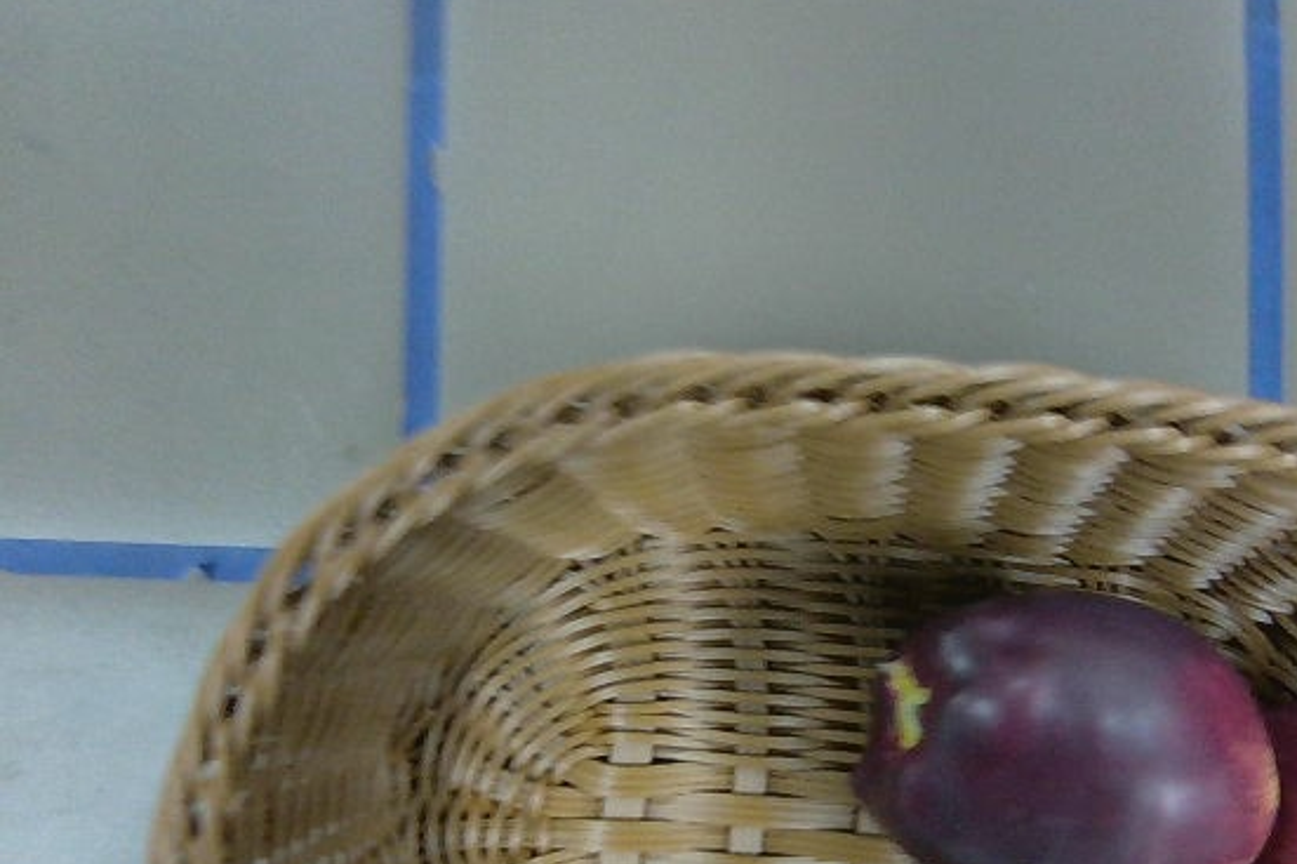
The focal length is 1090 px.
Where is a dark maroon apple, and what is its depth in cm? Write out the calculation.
Position in the image: (1069, 752)
Endpoints: (872, 715), (1275, 811)
Span in pixels = sqrt((1275 - 872)^2 + (811 - 715)^2) = 414 px
Physical span ≈ 8.6 cm
Distance = focal length * physical span / span in pixels = 1090 * 8.6 / 414 = 22.6 cm
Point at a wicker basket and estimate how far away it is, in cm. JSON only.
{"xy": [542, 688], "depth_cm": 28.7}
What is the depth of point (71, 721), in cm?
30.2
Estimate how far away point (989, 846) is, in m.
0.228
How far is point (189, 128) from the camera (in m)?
0.300
